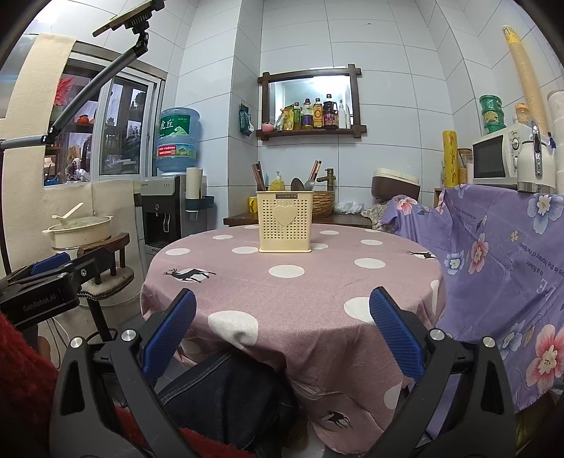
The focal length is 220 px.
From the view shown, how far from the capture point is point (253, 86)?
1354mm

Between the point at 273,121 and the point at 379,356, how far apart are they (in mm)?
1574

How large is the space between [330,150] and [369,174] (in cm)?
31.0

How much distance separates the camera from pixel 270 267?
43.7cm

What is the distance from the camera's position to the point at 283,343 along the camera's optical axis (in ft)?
0.744

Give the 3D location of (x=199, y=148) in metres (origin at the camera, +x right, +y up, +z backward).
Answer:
(-0.523, 0.498, -1.236)

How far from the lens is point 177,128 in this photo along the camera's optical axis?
3.320ft

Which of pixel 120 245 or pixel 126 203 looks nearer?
pixel 120 245

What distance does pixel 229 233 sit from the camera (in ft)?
2.558

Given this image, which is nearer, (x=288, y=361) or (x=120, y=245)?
(x=288, y=361)

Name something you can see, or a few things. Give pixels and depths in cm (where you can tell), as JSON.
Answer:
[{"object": "round table", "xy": [317, 282], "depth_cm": 36.7}, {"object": "floral purple cloth", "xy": [494, 254]}, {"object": "red sleeve", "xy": [25, 369]}, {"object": "holder", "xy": [285, 221], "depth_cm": 53.0}]

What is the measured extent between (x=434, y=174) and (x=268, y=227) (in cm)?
128.7

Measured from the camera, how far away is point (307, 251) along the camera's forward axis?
54.3 cm

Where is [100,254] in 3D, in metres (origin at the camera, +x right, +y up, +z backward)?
(-0.138, -0.021, -0.121)

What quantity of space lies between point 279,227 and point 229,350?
0.321 m

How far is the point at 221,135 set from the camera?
3.854ft

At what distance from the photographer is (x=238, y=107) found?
1.216m

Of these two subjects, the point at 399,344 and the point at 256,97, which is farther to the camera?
the point at 256,97
